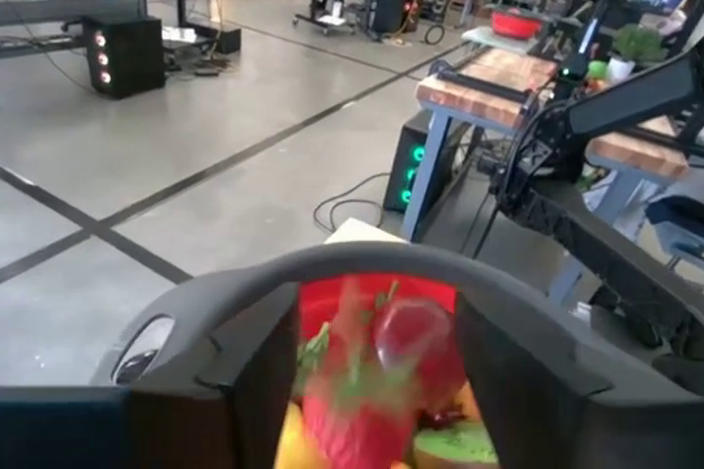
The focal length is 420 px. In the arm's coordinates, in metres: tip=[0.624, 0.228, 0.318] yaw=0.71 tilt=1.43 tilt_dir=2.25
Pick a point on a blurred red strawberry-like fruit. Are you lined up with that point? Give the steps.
Blurred red strawberry-like fruit: at (411, 345)
Where the gripper would land, going straight down: (347, 437)
Offset right in the image ≈ 0.023 m
Offset up in the image ≈ 0.036 m
Image right, in the arm's axes = (cos(yaw), sin(yaw)) = (cos(0.71), sin(0.71)) = (0.758, 0.652)
Image up, in the arm's axes = (-sin(yaw), cos(yaw)) = (-0.652, 0.758)
Move = offset right × image right + offset up × image up = 0.023 × (0.758, 0.652) + 0.036 × (-0.652, 0.758) = (-0.006, 0.042) m
Goal = tip + move = (0.624, 0.228) + (-0.006, 0.042) = (0.618, 0.270) m
Distance to move = √((-0.006)² + 0.042²) = 0.042 m
Lined up (within 0.02 m)? 0.042 ≥ 0.02, so no
